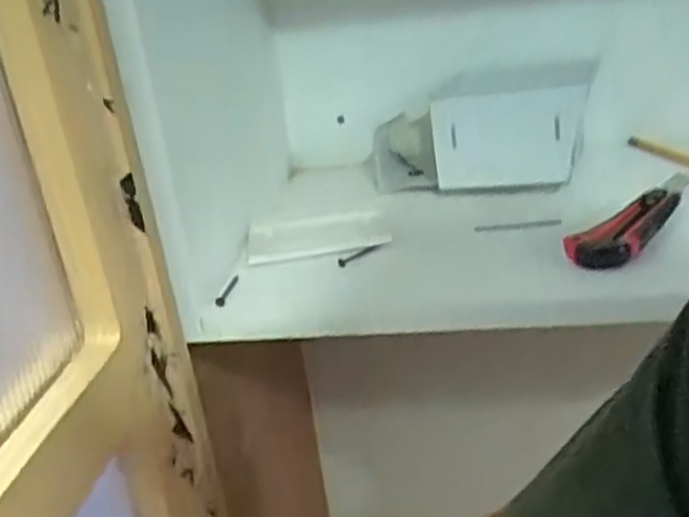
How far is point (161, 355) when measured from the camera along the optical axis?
0.531 meters

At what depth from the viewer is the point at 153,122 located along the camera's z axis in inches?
28.57

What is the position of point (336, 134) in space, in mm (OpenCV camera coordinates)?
(-8, -126, 830)

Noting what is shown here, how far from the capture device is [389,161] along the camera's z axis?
2.417ft

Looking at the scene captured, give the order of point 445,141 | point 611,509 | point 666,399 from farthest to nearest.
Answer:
point 445,141 > point 611,509 > point 666,399

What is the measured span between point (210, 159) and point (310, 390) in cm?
31.8

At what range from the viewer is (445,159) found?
672 mm

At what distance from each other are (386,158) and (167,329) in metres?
0.284

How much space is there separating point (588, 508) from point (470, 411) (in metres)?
0.738

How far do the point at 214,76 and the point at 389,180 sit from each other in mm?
183

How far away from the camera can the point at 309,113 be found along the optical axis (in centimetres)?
78.5

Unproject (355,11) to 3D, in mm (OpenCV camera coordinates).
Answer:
(10, -209, 690)

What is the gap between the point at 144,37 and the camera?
1.813 ft

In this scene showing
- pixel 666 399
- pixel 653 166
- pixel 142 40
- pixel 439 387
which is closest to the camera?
pixel 666 399

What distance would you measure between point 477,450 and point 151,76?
0.726 meters

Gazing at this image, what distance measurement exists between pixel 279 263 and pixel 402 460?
56.2 centimetres

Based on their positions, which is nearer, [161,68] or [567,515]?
[567,515]

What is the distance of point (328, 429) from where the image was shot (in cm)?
103.5

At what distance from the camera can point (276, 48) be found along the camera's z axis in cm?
67.5

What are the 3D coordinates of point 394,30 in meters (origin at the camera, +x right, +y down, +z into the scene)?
(0.047, -0.213, 0.759)

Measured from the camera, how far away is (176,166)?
81.8cm

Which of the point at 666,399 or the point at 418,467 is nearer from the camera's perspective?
the point at 666,399

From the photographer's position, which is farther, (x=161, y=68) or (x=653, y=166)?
(x=653, y=166)
